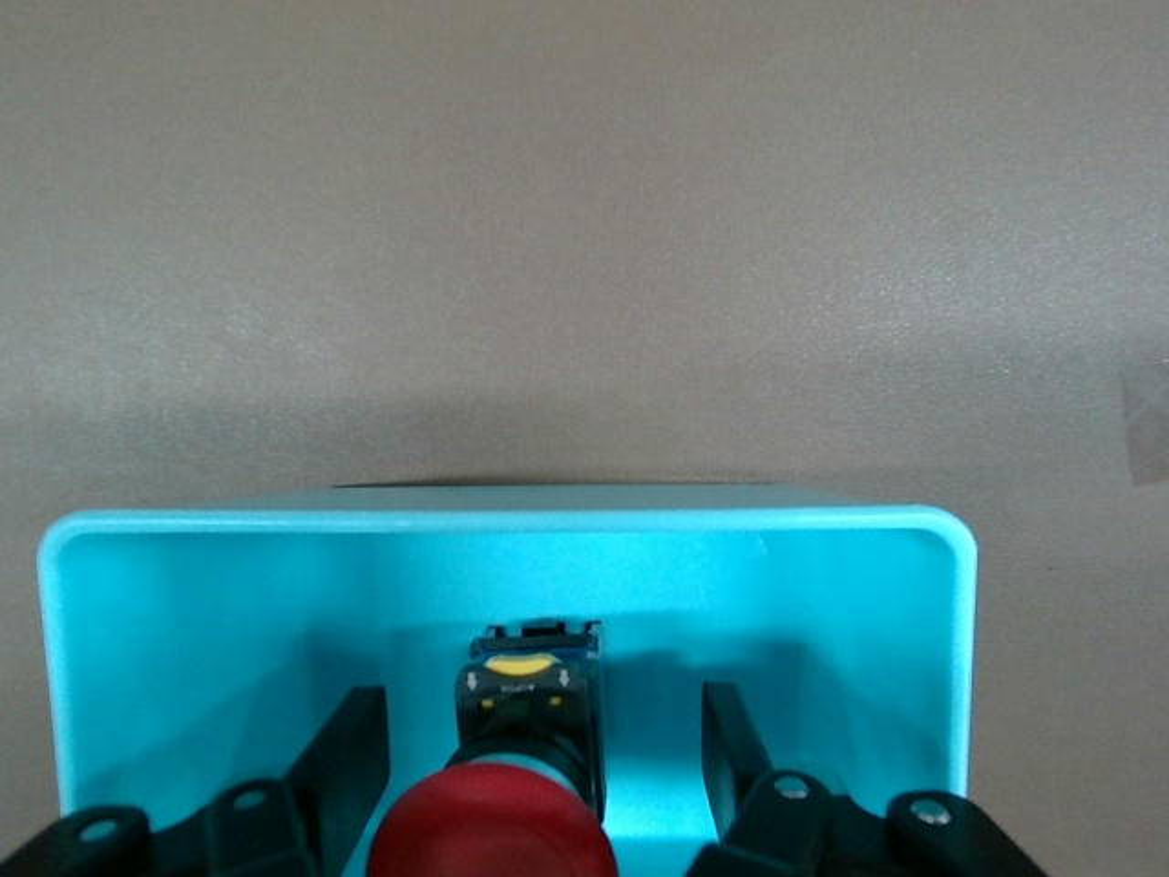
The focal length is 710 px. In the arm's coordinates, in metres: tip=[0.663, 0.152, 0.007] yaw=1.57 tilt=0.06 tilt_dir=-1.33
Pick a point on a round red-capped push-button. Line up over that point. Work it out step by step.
Round red-capped push-button: at (488, 826)
Going straight down, the gripper lands at: (553, 685)
Error right in the image: about 0.000 m
Error up in the image: about 0.015 m (measured parallel to the ground, though from here the point appears below the landing spot)
Image right, in the arm's axes = (cos(yaw), sin(yaw)) = (cos(1.57), sin(1.57)) = (0.001, 1.000)
Image up, in the arm's axes = (-sin(yaw), cos(yaw)) = (-1.000, 0.001)
Move = error right * image right + error up * image up = 0.000 * (0.001, 1.000) + 0.015 * (-1.000, 0.001) = (-0.015, 0.000) m
Target = tip + move = (0.663, 0.152) + (-0.015, 0.000) = (0.648, 0.152) m
Distance to move = sqrt((-0.015)^2 + 0.000^2) = 0.015 m
Already lined up (within 0.02 m)? 0.015 < 0.02, so yes
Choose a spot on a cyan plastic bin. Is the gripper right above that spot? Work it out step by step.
Cyan plastic bin: at (147, 603)
Going straight down, the gripper lands at: (553, 685)
Error right in the image: about -0.065 m
Error up in the image: about 0.040 m
Image right, in the arm's axes = (cos(yaw), sin(yaw)) = (cos(1.57), sin(1.57)) = (0.001, 1.000)
Image up, in the arm's axes = (-sin(yaw), cos(yaw)) = (-1.000, 0.001)
Move = error right * image right + error up * image up = -0.065 * (0.001, 1.000) + 0.040 * (-1.000, 0.001) = (-0.040, -0.065) m
Target = tip + move = (0.663, 0.152) + (-0.040, -0.065) = (0.623, 0.087) m
Distance to move = sqrt((-0.040)^2 + (-0.065)^2) = 0.076 m
Lined up (within 0.02 m)? 0.076 >= 0.02, so no
